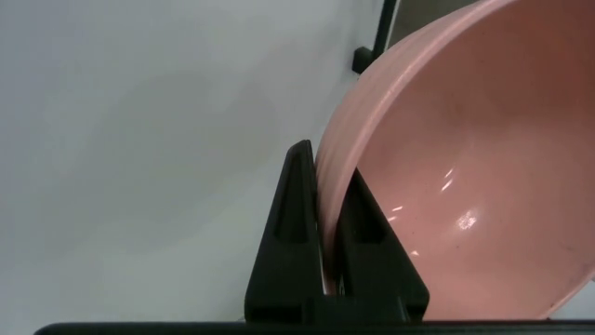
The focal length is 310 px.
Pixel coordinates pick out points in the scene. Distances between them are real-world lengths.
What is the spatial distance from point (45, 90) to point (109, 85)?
0.029 m

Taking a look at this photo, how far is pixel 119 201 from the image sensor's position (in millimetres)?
229

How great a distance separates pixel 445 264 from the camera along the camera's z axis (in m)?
0.156

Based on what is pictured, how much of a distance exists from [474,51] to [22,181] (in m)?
0.244

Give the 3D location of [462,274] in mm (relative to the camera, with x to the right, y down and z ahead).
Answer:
(85, 52, 154)

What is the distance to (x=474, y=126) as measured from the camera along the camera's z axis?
0.149 metres

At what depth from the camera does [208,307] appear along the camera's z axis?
0.440 metres

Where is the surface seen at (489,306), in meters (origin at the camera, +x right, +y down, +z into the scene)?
(0.094, 0.065, 0.147)

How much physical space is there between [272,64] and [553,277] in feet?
0.686

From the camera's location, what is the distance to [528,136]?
0.478 feet

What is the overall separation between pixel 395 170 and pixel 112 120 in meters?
0.167

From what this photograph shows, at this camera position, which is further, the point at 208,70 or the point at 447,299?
the point at 208,70

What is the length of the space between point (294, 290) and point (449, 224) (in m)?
0.123

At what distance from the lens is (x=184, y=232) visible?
0.297 m

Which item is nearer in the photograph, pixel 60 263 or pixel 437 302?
pixel 437 302

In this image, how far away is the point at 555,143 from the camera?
142 mm

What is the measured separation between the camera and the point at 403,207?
0.158m

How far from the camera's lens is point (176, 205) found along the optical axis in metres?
0.266

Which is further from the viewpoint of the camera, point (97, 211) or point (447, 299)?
point (97, 211)

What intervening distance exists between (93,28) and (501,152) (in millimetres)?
212

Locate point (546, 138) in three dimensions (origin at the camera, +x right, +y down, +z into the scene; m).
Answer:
(0.119, -0.016, 0.143)
